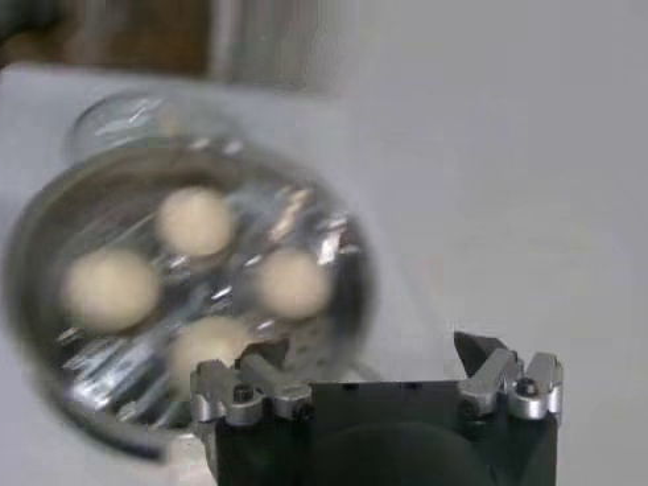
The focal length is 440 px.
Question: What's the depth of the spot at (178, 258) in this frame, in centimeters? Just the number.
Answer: 46.4

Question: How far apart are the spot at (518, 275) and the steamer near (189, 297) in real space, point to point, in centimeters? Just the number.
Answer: 37.9

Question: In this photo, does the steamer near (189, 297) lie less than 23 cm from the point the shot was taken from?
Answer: No.

